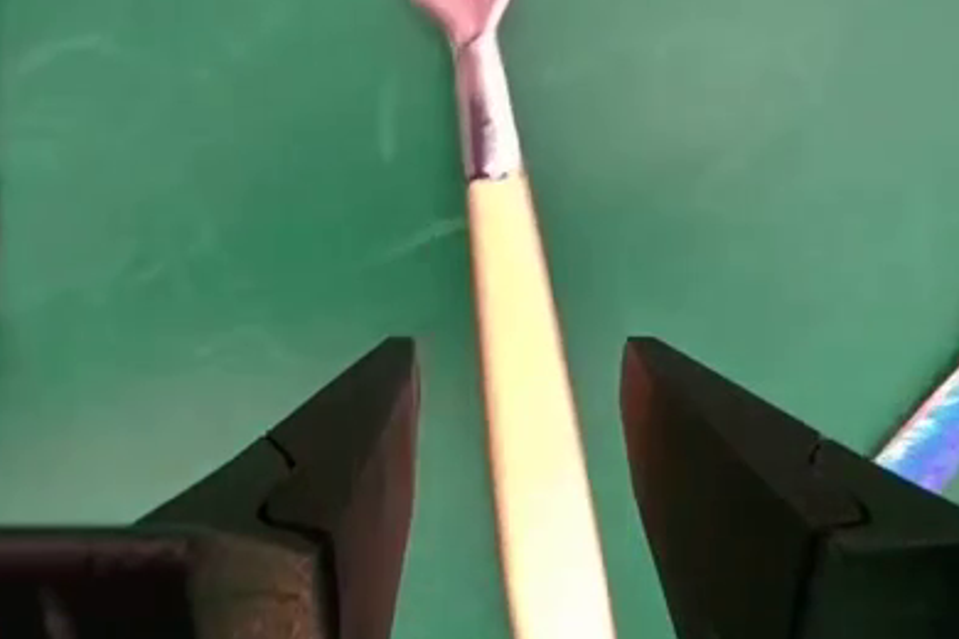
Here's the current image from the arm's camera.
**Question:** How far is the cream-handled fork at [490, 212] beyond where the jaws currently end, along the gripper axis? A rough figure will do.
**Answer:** 5 centimeters

